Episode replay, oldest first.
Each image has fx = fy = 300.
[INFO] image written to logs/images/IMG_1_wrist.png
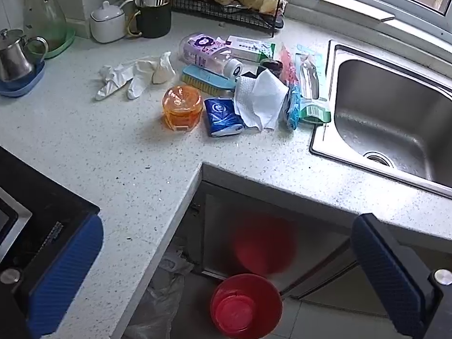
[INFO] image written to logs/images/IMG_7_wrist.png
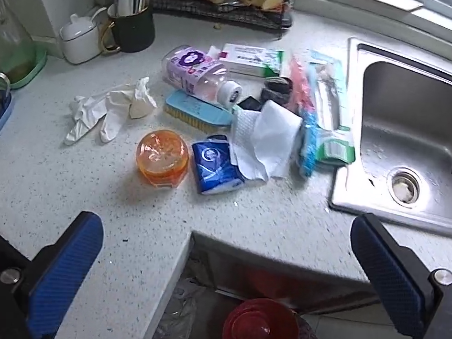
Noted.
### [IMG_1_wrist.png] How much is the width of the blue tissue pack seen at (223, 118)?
5.4 centimeters.

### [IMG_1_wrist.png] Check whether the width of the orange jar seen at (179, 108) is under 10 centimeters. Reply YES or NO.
YES.

